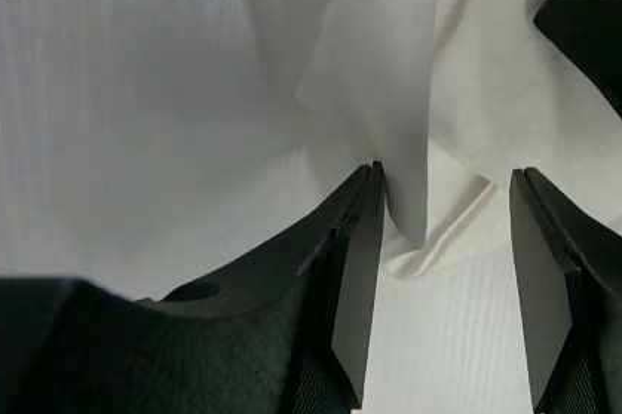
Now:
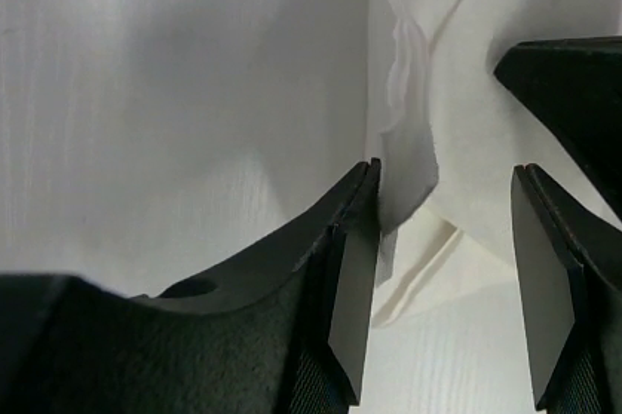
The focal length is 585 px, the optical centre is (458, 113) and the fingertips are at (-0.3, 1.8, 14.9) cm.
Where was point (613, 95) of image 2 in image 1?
out of view
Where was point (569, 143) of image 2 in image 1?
[614, 97]
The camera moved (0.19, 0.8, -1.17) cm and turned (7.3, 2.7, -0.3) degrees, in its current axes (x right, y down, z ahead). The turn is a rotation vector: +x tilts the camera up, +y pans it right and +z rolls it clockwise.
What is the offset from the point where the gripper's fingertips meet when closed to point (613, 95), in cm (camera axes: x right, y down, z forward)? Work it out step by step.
In image 1: out of view, so can't triangulate
Estimated depth ≈ 17.0 cm
Right of the camera = (x − centre x) × depth ÷ focal length = (613 − 458) × 17.0 ÷ 585 = 4.5 cm
Down from the camera = (y − centre y) × depth ÷ focal length = (95 − 113) × 17.0 ÷ 585 = -0.5 cm
From the fingertips = (right, down, depth) − fingertips = (4.5, -0.5, 17.0) − (-0.3, 1.8, 14.9) = (4.8, -2.3, 2.1) cm
Would the fingertips close on that exact spot? no
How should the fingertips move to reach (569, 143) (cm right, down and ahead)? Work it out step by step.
In image 1: (614, 97)
Lens distortion: small
Without the rotation = (614, 97) rotated by (-7.3, -2.7, 0.3) degrees = (585, 172)
Shift in y = 172 − 143 = 29 px
Pixels from centre = 172 − 113 = 59 px
Depth = (focal length × move down − pixels from centre × move ahead) ÷ shift = (585 × 0.8 − 59 × (-1.17)) ÷ 29 = (468 − (-69.03)) ÷ 29 = 537.03 ÷ 29 = 18.5 cm
Right of the camera = (x − centre x) × depth ÷ focal length = (569 − 458) × 18.5 ÷ 585 = 3.5 cm
Down from the camera = (y − centre y) × depth ÷ focal length = (143 − 113) × 18.5 ÷ 585 = 0.9 cm
From the fingertips = (right, down, depth) − fingertips = (3.5, 0.9, 18.5) − (-0.3, 1.8, 14.9) = (3.8, -0.9, 3.6) cm
Would the fingertips close on that exact spot? no
